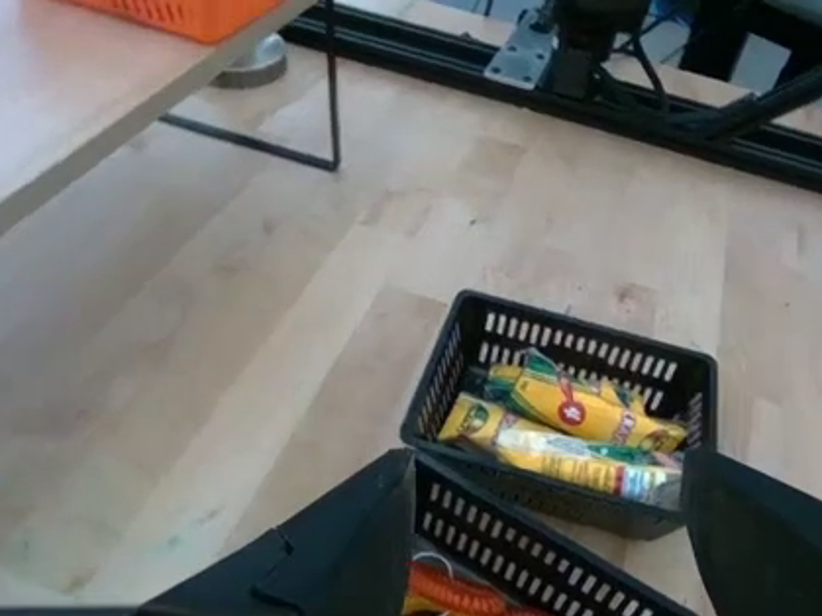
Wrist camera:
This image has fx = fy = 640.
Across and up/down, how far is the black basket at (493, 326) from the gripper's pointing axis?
left: 8 millimeters, down: 56 millimeters

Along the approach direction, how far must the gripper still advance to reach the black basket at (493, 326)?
roughly 270 millimeters

